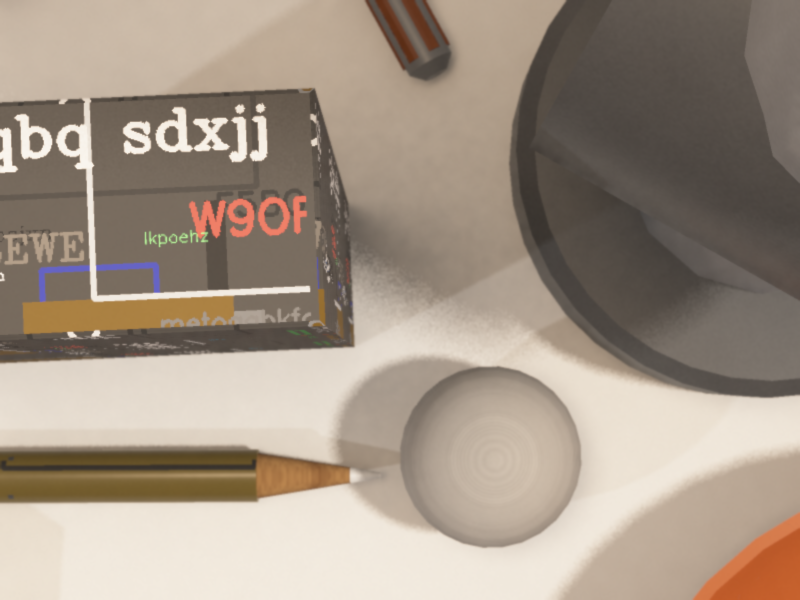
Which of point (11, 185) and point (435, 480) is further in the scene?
point (435, 480)

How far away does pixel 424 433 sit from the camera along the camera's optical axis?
417 millimetres

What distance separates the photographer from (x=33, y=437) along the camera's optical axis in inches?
17.77

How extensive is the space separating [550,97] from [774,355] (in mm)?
78

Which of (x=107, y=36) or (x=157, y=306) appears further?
(x=107, y=36)

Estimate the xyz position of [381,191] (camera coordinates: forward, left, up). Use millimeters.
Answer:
(454, 5, 27)

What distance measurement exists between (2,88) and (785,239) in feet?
0.78

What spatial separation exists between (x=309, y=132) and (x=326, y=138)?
0.139ft

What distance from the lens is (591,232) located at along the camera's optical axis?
0.42m

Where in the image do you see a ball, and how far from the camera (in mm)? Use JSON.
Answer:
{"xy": [490, 456], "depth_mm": 408}

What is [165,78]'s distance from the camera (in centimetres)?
45.5

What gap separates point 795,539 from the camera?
42.0 cm

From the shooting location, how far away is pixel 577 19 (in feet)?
1.38

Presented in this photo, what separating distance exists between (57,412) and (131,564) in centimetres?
4.2

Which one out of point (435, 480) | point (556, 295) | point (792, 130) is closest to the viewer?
point (792, 130)

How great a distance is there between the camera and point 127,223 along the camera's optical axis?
272mm

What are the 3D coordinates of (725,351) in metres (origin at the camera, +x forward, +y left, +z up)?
(0.417, -0.075, -0.012)

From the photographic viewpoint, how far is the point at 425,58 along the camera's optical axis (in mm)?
443
